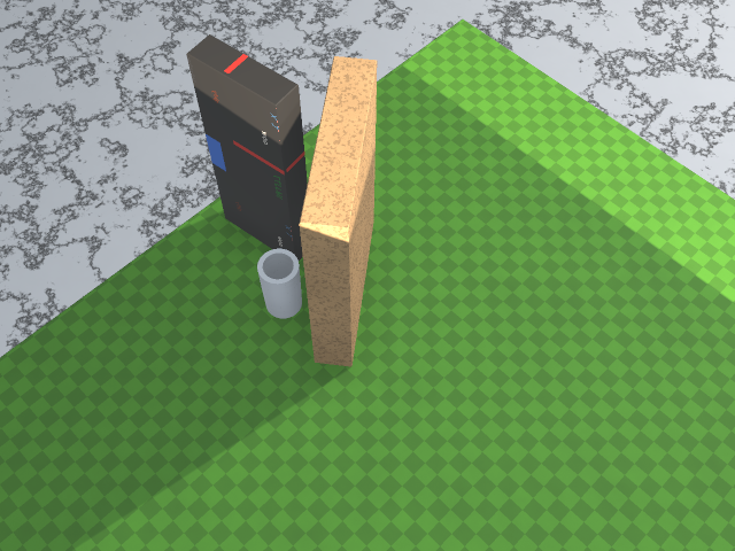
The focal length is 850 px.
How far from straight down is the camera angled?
31°.
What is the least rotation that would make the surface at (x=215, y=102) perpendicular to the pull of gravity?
90°.
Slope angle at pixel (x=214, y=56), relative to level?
0°.
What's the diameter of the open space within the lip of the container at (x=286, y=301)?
1.1 inches.
